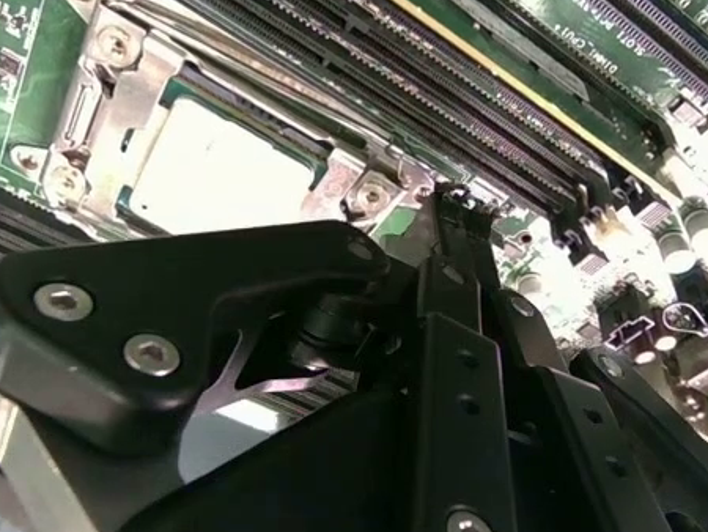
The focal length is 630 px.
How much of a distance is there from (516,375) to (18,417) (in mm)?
74

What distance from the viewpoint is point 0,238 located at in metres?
0.19

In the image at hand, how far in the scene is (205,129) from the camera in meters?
0.15

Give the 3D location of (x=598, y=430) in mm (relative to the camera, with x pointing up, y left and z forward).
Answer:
(-24, -35, 88)

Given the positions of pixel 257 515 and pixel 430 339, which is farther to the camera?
pixel 430 339

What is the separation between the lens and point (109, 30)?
142 millimetres

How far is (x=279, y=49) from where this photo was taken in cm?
14.4

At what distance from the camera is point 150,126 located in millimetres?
157

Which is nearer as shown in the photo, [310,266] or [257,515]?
[257,515]

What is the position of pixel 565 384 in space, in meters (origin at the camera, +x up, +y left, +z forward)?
(-0.019, -0.033, 0.096)

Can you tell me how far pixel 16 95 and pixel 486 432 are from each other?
0.488 ft

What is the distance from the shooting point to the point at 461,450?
7.5cm

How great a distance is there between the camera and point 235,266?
9.6cm

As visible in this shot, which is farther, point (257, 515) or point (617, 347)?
point (617, 347)

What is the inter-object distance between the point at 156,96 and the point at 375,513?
11.6cm

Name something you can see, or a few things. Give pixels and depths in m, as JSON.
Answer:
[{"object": "cpu", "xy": [213, 172], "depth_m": 0.163}, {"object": "cover", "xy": [103, 60], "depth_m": 0.148}]

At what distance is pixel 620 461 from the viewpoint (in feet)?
0.27

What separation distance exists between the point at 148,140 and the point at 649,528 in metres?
0.14
